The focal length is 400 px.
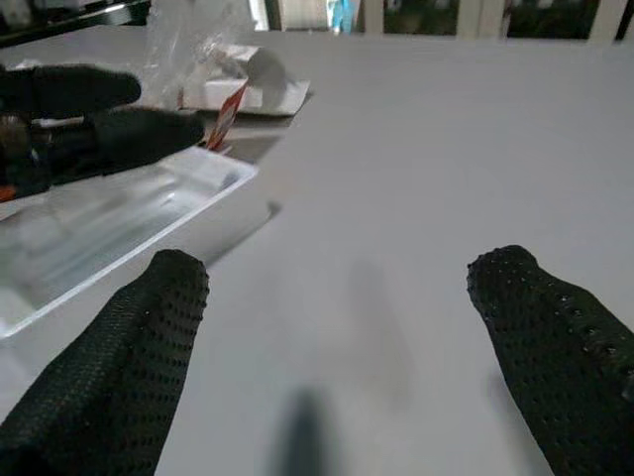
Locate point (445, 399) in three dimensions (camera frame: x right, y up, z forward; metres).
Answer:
(0.049, -0.063, 0.151)

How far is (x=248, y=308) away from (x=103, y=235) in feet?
0.390

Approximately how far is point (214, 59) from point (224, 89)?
28 mm

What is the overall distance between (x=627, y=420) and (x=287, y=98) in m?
0.376

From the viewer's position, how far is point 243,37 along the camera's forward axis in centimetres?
38.7

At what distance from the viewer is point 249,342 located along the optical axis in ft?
0.603

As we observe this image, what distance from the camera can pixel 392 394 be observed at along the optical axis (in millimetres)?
156

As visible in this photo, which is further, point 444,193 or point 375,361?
point 444,193

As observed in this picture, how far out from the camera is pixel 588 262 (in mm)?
194

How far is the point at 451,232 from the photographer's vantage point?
0.224 meters

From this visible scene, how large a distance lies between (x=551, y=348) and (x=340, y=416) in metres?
0.099

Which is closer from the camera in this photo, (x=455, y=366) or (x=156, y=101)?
(x=455, y=366)

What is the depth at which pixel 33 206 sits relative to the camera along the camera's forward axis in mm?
250

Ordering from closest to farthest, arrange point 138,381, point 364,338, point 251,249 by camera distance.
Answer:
point 138,381 → point 364,338 → point 251,249

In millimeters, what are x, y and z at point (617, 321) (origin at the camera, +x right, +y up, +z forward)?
(51, -15, 68)

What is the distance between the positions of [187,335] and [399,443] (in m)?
0.095

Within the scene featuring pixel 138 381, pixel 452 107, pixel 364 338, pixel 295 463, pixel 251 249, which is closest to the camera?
pixel 138 381

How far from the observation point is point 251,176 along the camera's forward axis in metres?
0.234

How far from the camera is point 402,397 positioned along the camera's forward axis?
0.154 metres

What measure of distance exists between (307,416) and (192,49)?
1.072 ft

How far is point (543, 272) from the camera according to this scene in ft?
0.274

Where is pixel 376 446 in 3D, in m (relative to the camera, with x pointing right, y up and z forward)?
(0.021, -0.076, 0.142)

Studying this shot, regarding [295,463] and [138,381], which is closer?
[138,381]
